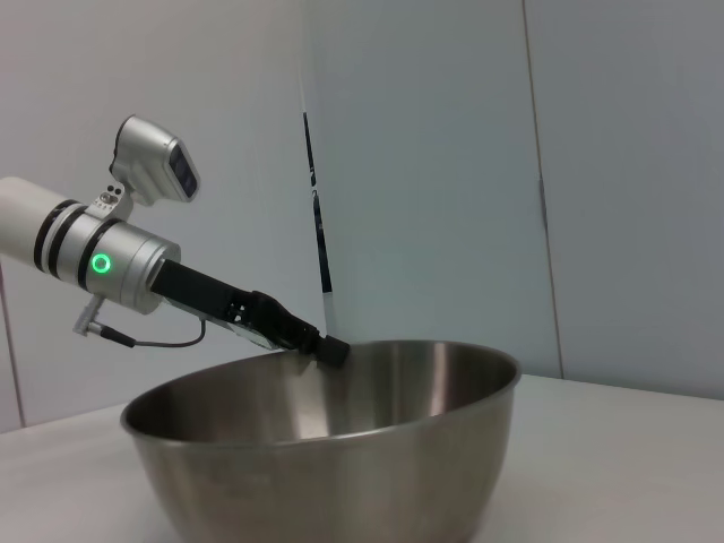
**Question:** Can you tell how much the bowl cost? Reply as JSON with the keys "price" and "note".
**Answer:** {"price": null, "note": "The photo doesn't show what the bowl cost, so I can't tell."}

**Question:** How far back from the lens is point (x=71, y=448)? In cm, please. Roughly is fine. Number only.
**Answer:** 65

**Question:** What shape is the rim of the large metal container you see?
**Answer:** Its rim is round, looking like an oval from this angle.

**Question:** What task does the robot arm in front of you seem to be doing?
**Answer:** Reaching into a metal bowl

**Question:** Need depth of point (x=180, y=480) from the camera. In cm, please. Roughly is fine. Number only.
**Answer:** 31

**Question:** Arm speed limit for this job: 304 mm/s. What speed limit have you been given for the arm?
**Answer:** 304 mm/s

